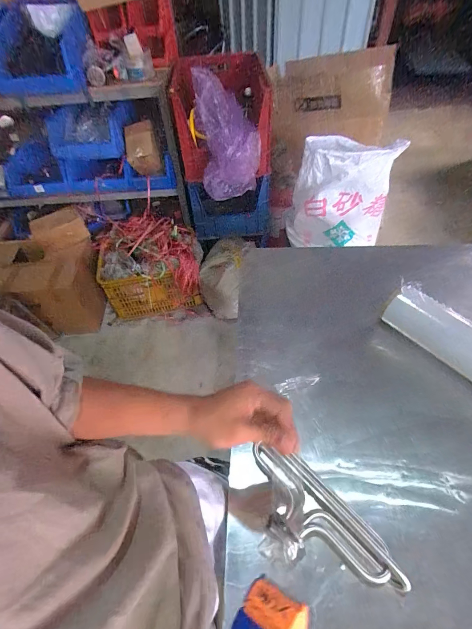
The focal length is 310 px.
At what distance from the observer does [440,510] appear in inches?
21.93

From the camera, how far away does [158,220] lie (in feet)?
5.781

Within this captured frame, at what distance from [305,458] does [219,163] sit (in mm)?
1184

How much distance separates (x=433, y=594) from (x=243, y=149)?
139.6 cm

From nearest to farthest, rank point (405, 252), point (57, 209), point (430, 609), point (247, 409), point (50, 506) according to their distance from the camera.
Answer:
point (50, 506) < point (247, 409) < point (430, 609) < point (405, 252) < point (57, 209)

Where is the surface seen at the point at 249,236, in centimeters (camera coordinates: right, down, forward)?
(7.8, -45.8, 185.1)

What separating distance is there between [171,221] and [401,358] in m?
1.348

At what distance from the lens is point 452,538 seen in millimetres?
533

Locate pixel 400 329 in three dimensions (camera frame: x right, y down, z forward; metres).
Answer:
(0.403, 0.036, 0.773)

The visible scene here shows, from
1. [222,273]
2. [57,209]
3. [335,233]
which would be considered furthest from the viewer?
[57,209]

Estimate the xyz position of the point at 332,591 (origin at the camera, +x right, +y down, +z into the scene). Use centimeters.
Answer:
(15.4, 44.1, 50.2)

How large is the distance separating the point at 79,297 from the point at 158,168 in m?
0.833

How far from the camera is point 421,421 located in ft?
2.122

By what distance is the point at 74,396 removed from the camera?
1.259 ft

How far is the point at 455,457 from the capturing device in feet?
1.998

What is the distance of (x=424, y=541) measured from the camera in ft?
1.750

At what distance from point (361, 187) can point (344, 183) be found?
8.0 cm

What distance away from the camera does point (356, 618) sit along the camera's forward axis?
482mm

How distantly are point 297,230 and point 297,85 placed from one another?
774 mm

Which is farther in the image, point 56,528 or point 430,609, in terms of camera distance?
point 430,609

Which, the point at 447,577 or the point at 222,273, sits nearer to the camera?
the point at 447,577

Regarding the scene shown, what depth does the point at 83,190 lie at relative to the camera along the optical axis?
1785 mm

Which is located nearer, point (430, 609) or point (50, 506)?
point (50, 506)
